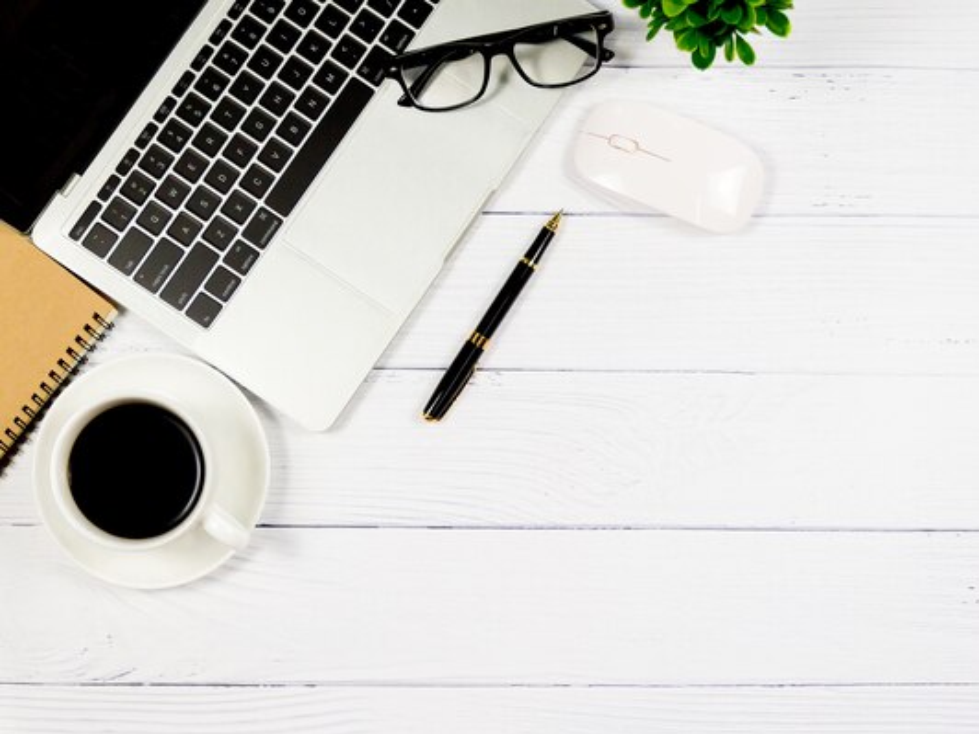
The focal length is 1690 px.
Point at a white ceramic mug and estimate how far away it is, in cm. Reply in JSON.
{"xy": [188, 525], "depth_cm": 92.6}
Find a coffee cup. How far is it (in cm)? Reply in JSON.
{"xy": [138, 475], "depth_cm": 94.0}
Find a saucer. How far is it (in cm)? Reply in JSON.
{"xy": [218, 429], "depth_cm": 97.1}
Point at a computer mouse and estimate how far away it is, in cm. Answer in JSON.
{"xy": [668, 164], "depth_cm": 99.9}
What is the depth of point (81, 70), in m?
0.940
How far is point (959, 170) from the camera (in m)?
1.036
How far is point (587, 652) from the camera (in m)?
1.014
